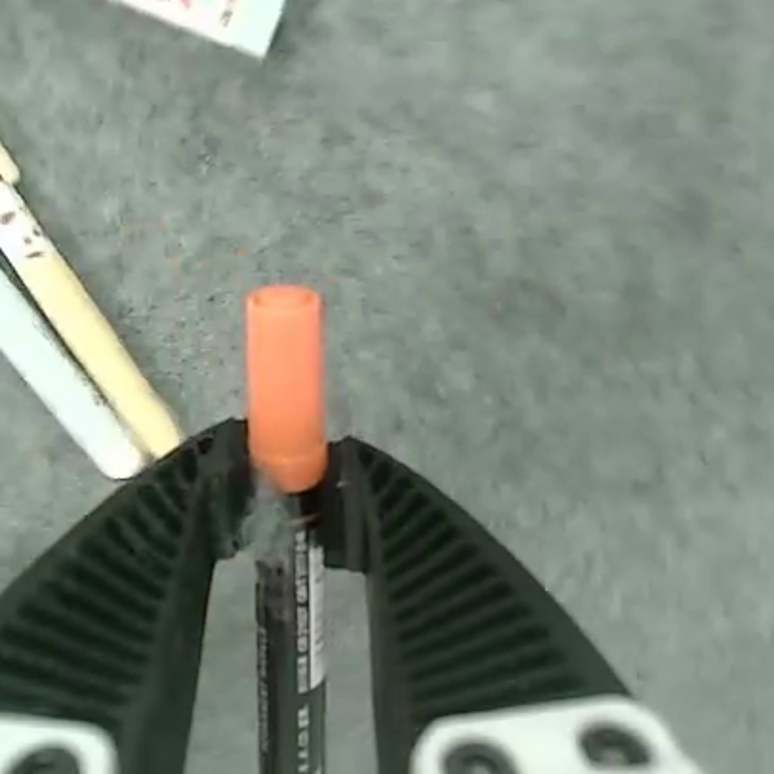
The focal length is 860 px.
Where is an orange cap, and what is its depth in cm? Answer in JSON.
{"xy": [286, 441], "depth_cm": 12.3}
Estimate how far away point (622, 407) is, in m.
0.268
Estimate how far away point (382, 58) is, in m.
0.222
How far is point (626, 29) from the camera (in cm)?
23.5
